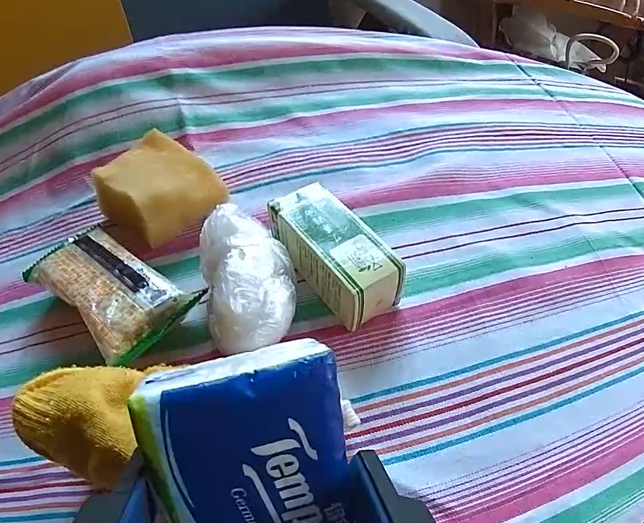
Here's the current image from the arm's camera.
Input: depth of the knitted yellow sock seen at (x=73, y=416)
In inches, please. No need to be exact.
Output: ~5 in
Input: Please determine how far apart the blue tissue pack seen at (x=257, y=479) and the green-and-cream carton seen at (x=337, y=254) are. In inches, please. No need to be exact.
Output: ~5 in
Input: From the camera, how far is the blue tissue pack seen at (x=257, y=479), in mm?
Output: ~91 mm
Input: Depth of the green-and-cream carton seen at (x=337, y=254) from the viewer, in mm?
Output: ~199 mm
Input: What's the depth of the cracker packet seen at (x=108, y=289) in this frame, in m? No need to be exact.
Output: ~0.20 m
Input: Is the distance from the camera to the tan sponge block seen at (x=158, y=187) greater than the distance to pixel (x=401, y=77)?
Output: No
